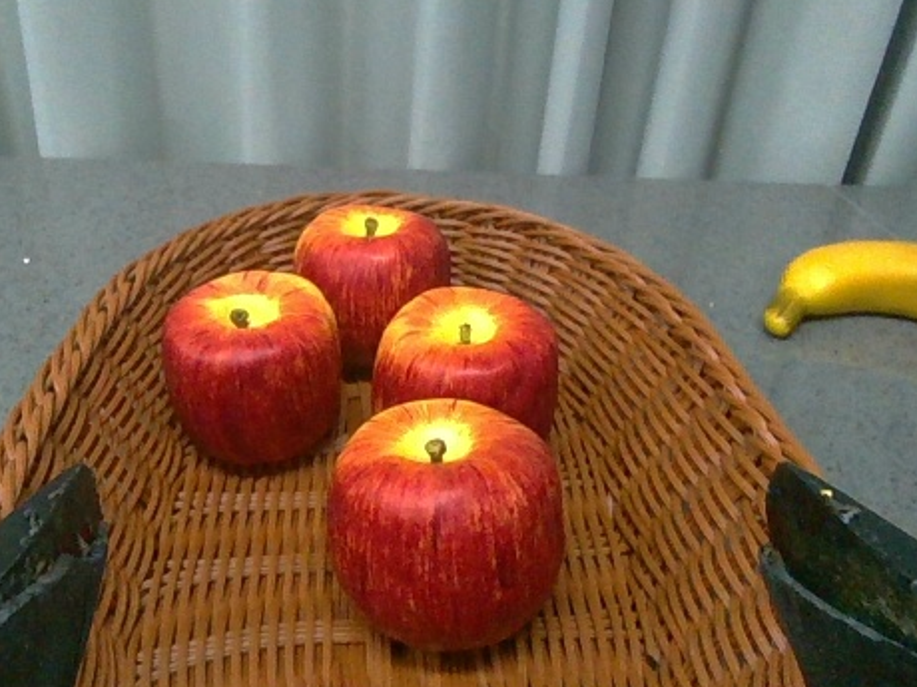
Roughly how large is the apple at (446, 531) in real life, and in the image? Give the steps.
Physical size ≈ 7.1 cm
Edges: (446, 401), (446, 650)
Apparent size = 650 - 401 = 249 px
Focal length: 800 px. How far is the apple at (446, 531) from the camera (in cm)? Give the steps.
Depth = focal length · physical size / apparent size = 800 · 7.1 / 249 = 22.8 cm
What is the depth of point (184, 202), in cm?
57.7
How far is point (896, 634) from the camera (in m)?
0.075
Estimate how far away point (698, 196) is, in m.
0.606
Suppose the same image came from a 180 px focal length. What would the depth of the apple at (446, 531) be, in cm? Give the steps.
Depth = focal length · physical size / apparent size = 180 · 7.1 / 249 = 5.1 cm
